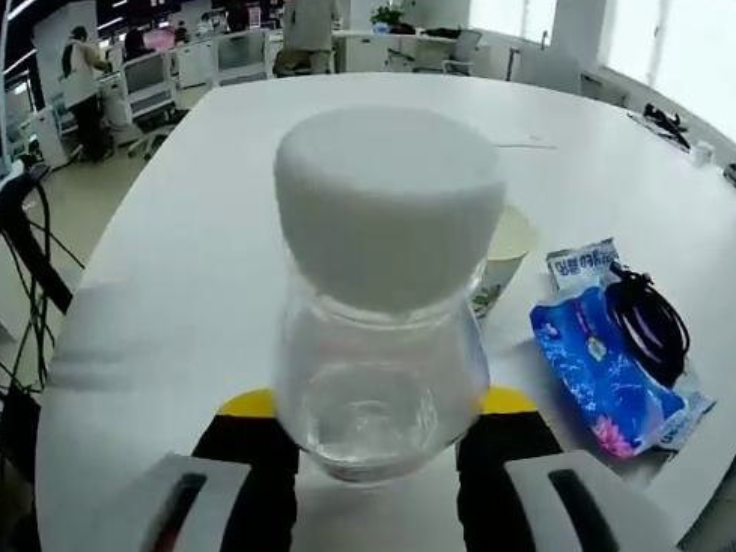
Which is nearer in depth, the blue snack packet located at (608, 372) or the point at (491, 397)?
The point at (491, 397)
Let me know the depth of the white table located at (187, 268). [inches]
10.4 inches
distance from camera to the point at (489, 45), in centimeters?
287.2 centimeters
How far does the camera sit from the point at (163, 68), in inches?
68.5 inches
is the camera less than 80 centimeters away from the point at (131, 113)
No
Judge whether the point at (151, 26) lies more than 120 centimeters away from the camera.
Yes
